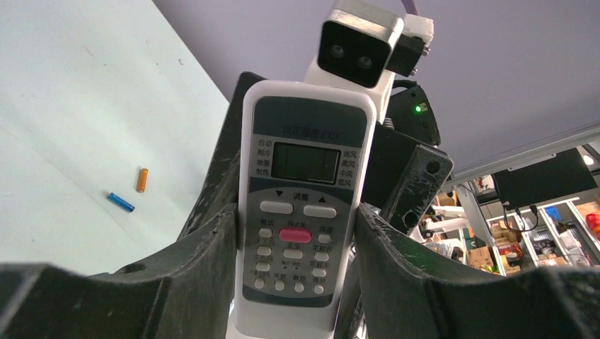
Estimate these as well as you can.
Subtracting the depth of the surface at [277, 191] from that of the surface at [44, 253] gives 25.6 cm.
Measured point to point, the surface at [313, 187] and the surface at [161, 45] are 70.6 cm apart.
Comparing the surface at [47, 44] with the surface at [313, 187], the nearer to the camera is the surface at [313, 187].
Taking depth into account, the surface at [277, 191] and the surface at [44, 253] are 42.3 cm apart.
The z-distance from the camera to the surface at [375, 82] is 19.4 cm.
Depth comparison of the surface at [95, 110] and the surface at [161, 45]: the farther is the surface at [161, 45].
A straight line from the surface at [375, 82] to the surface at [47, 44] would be 56.6 cm long.
